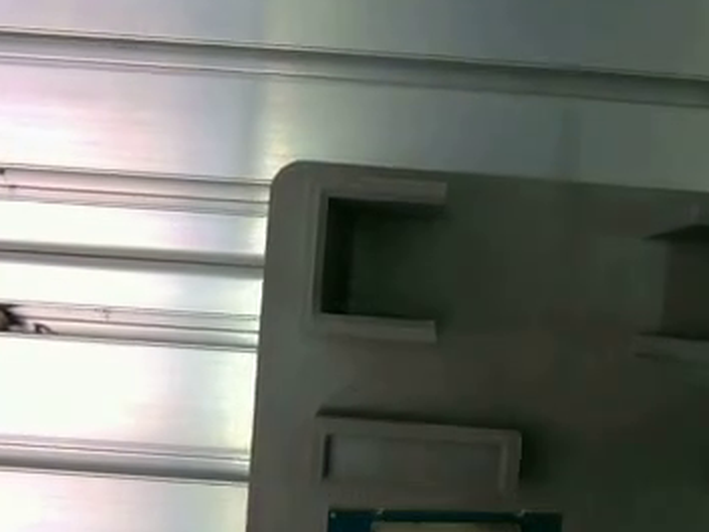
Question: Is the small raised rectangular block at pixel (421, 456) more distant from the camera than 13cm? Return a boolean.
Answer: true

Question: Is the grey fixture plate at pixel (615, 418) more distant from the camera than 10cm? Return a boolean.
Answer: true

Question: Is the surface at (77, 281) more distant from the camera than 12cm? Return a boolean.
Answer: true

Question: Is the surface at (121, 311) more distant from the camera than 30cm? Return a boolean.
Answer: false

